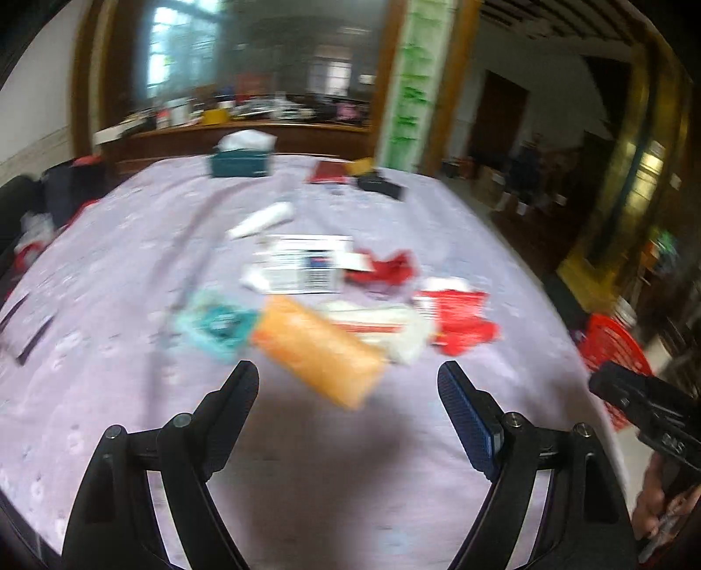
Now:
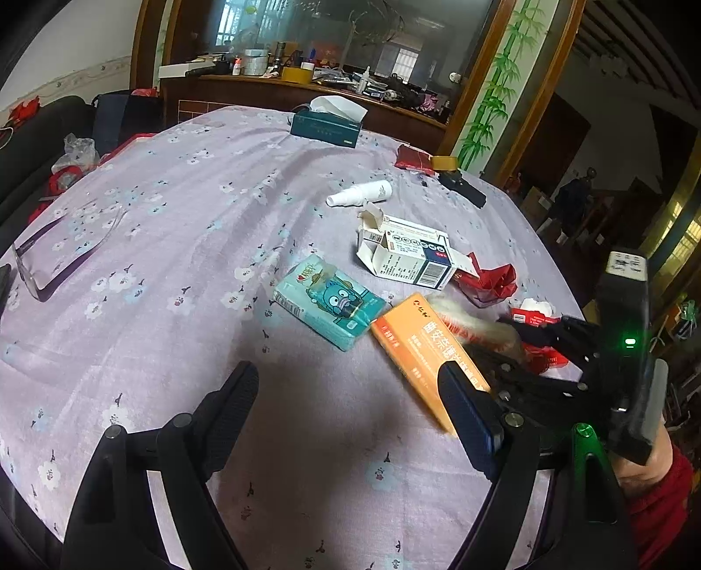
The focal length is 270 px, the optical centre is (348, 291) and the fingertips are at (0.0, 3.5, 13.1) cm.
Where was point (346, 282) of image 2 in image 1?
[233, 306]
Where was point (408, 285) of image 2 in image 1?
[300, 296]
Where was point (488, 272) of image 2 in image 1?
[384, 263]
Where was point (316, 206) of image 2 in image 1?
[221, 242]
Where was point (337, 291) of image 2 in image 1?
[222, 315]
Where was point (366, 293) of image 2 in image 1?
[249, 312]
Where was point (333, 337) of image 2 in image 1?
[218, 354]
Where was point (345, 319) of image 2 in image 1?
[227, 338]
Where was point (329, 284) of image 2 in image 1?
[216, 311]
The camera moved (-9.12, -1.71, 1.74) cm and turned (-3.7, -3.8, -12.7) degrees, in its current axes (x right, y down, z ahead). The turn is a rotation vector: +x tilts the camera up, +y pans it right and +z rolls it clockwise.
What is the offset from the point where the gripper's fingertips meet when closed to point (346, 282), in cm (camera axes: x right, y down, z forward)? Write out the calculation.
In image 1: (233, 306)
Lens distortion: too large to triangulate
Depth by eye ~ 22.3 cm
Right of the camera = (x - centre x) * depth / focal length = (346 - 348) * 22.3 / 270 = -0.2 cm
Down from the camera = (y - centre y) * depth / focal length = (282 - 291) * 22.3 / 270 = -0.7 cm
Offset = (right, down, depth) - fingertips = (-0.2, -0.7, 22.3) - (0.0, 3.5, 13.1) = (-0.2, -4.2, 9.2) cm
Is that point where the fingertips would close? no
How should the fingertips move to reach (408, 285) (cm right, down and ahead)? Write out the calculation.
In image 1: (300, 296)
Lens distortion: small
Corrected for the turn = (300, 296) rotated by (3.7, 3.8, 12.7) degrees = (320, 270)
Shift in x = 320 - 408 = -88 px
Pixels from centre = 320 - 348 = -28 px
Depth = (focal length * move right - pixels from centre * move ahead) / shift = (270 * (-9.12) - (-28) * 1.74) / (-88) = (-2462.4 - (-48.72)) / (-88) = -2413.68 / (-88) = 27.4 cm
Right of the camera = (x - centre x) * depth / focal length = (408 - 348) * 27.4 / 270 = 6.1 cm
Down from the camera = (y - centre y) * depth / focal length = (285 - 291) * 27.4 / 270 = -0.6 cm
Offset = (right, down, depth) - fingertips = (6.1, -0.6, 27.4) - (0.0, 3.5, 13.1) = (6.1, -4.1, 14.3) cm
Is that point where the fingertips would close? no
